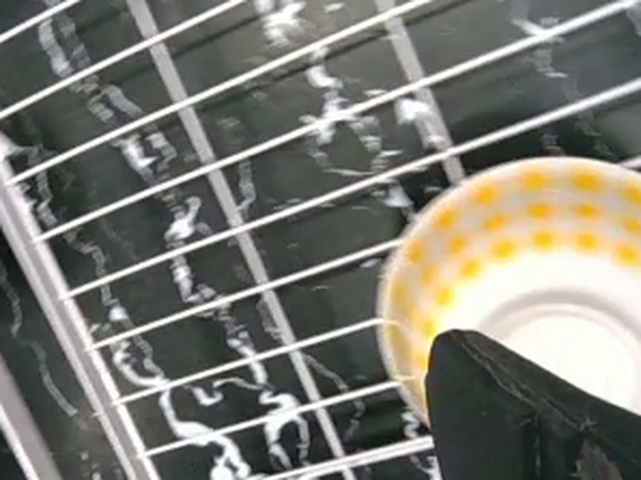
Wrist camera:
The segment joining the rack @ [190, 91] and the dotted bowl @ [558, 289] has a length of 7.1 inches.
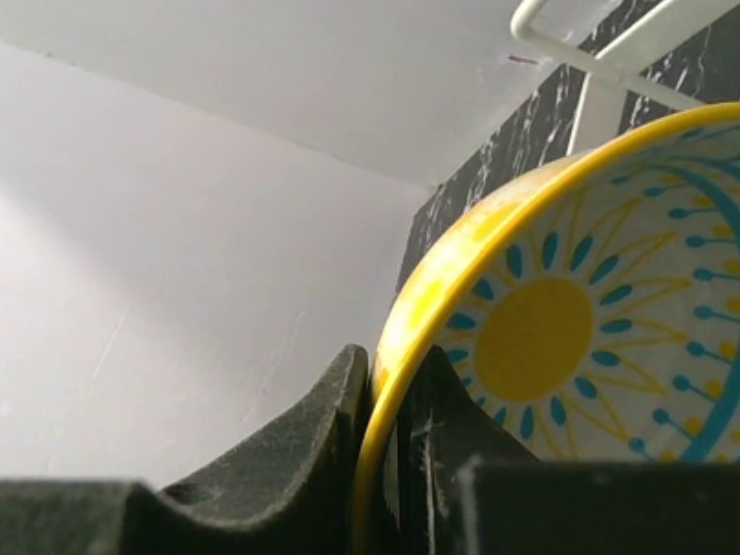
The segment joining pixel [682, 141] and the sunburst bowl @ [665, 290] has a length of 1.9 inches.
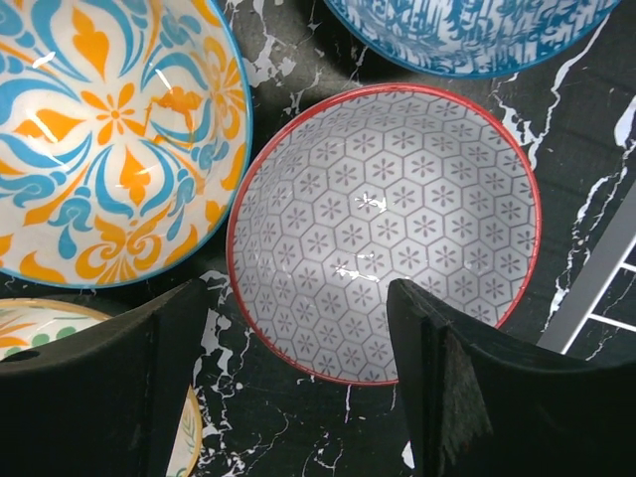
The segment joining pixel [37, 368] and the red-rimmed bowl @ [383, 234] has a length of 6.0 inches.
